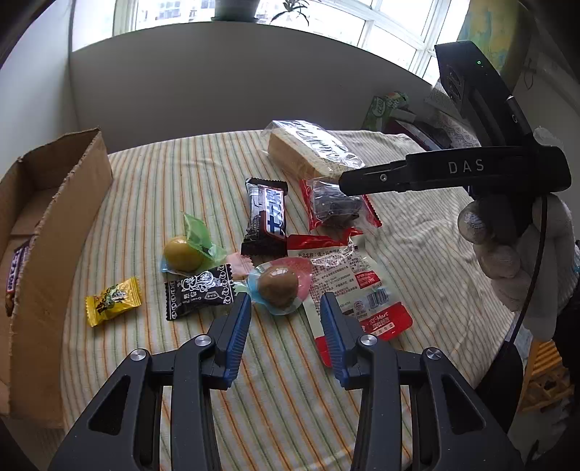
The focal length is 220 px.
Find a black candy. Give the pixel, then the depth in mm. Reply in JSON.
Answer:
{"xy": [199, 291], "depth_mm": 130}

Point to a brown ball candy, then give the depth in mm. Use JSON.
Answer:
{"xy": [277, 286], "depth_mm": 137}

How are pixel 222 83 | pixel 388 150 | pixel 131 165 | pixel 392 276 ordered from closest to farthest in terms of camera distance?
1. pixel 392 276
2. pixel 131 165
3. pixel 388 150
4. pixel 222 83

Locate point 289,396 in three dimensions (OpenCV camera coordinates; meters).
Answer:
(0.002, 0.093, 0.110)

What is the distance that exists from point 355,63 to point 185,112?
0.62 meters

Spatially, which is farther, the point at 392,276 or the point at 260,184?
the point at 260,184

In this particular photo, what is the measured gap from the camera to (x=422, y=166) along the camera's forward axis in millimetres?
93

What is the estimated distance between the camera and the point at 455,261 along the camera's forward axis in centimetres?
20.9

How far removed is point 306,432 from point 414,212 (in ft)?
0.87

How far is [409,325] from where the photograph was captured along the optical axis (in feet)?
0.46

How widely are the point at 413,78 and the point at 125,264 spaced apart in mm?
1199

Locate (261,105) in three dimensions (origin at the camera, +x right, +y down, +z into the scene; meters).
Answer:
(-0.081, -0.449, 0.643)

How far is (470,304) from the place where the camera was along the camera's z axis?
0.18m

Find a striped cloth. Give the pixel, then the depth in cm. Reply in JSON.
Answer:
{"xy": [152, 188], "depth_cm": 18.9}

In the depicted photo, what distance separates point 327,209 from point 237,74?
61.0 centimetres

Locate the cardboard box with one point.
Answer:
[73, 217]

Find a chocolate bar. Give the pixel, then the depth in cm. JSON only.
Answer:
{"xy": [266, 217], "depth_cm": 17.1}

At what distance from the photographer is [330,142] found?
0.783 ft

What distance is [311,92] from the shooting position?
662 millimetres

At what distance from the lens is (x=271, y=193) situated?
0.626ft

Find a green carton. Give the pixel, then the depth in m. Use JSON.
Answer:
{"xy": [381, 108], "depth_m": 0.748}

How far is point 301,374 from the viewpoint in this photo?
0.12 meters

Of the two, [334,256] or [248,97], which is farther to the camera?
[248,97]
